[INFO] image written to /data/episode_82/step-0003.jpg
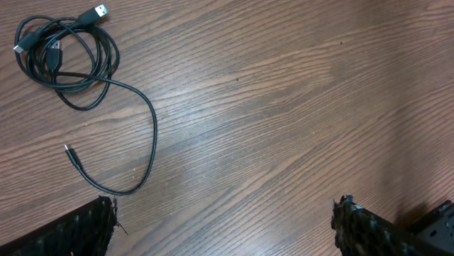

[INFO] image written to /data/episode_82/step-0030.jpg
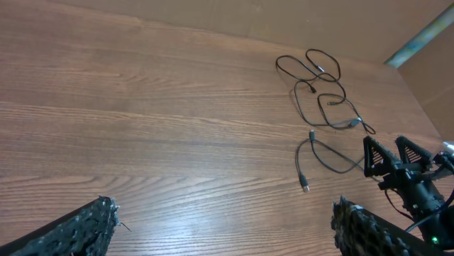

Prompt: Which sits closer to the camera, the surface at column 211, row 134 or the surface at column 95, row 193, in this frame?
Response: surface at column 95, row 193

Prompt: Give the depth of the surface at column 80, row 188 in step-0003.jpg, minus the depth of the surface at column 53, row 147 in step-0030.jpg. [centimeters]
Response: -16.9

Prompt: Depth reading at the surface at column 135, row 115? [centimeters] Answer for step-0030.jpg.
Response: 55.6

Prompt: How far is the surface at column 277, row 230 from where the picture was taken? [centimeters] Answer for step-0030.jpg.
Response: 51.1

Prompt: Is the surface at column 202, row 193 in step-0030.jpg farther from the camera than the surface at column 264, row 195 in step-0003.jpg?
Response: yes

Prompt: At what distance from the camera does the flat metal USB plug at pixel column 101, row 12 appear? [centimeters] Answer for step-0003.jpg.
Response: 30.6

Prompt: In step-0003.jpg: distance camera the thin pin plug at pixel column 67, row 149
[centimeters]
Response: 29.7

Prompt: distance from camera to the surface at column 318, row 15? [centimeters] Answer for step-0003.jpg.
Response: 41.5

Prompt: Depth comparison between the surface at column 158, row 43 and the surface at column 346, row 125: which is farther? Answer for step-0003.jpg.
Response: surface at column 346, row 125

